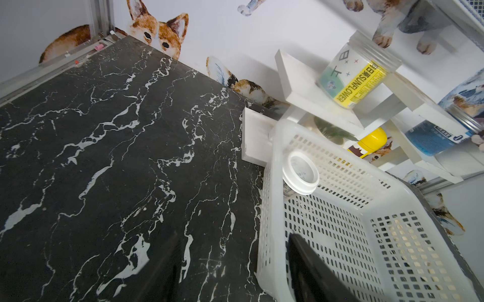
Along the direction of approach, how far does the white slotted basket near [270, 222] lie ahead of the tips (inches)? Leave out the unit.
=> 2.6
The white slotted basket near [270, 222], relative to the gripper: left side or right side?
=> right
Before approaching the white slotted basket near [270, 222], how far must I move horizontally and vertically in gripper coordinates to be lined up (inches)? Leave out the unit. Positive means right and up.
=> 1.4, -2.5
